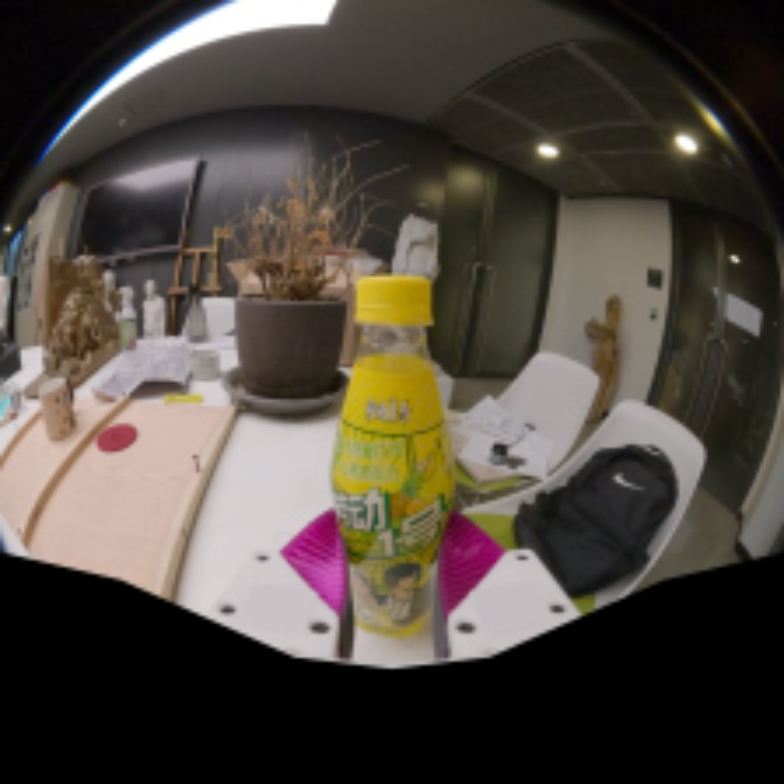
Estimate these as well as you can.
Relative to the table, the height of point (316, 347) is 127 millimetres.
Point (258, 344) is 128 millimetres above the table.
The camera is 256 millimetres above the table.
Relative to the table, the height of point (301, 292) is 220 millimetres.
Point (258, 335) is 145 millimetres above the table.
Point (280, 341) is 138 millimetres above the table.
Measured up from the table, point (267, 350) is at 119 millimetres.
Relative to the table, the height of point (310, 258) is 285 millimetres.
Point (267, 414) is 0 millimetres above the table.
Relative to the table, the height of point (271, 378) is 67 millimetres.
